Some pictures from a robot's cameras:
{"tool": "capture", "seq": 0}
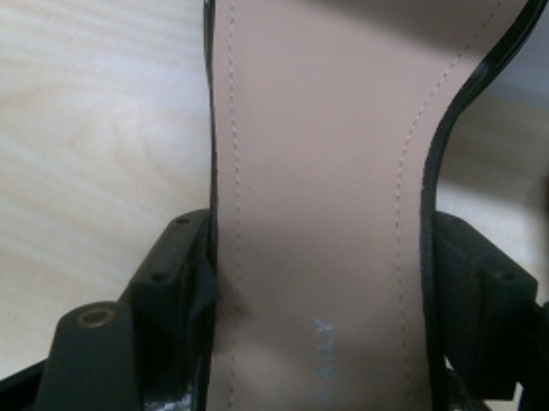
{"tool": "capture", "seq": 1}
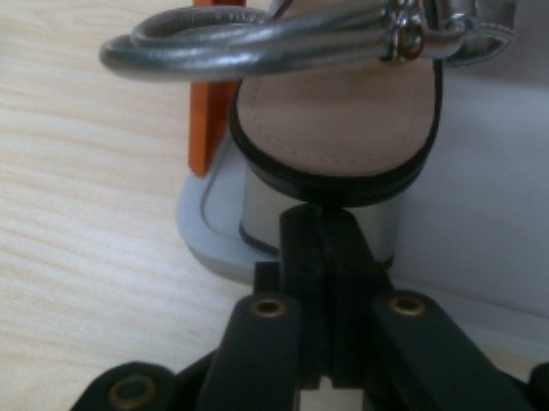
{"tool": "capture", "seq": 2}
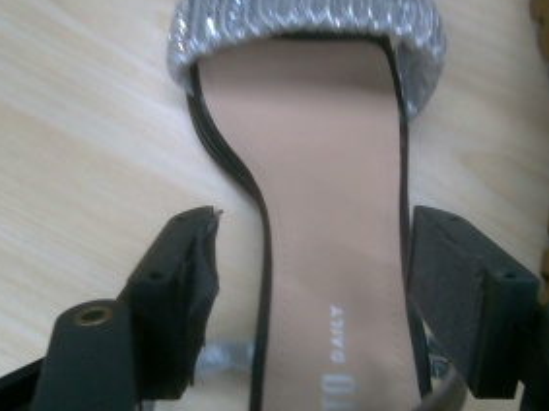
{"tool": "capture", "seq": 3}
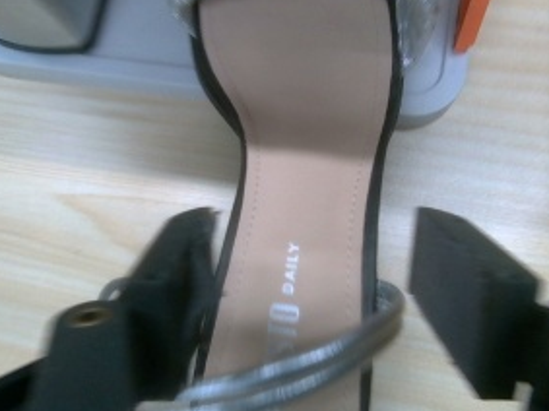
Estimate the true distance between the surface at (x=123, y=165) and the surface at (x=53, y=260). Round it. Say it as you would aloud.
Five centimetres.

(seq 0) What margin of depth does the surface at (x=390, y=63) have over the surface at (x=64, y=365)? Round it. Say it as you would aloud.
Three centimetres.

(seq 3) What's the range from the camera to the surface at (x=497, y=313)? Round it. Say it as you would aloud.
Seven centimetres.

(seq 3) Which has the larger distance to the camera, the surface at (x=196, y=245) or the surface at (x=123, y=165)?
The surface at (x=123, y=165).

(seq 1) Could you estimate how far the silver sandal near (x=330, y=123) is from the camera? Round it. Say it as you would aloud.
Eight centimetres.

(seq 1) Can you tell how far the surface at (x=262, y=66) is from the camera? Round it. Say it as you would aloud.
Seven centimetres.

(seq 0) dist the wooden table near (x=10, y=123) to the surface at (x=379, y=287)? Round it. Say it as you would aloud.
Eighteen centimetres.

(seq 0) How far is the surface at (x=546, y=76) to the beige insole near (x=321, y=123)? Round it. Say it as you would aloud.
Eleven centimetres.

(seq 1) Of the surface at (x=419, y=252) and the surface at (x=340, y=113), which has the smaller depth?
The surface at (x=340, y=113).

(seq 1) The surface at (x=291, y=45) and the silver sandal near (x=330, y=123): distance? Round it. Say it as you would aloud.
Two centimetres.

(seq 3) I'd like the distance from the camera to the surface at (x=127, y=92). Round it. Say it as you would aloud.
Twenty centimetres.

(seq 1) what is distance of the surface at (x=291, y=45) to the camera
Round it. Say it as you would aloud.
Seven centimetres.

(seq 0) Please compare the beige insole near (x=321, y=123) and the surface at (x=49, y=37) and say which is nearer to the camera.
The beige insole near (x=321, y=123).

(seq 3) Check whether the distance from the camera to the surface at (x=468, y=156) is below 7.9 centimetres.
No.

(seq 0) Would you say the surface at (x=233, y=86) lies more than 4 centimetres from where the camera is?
Yes.

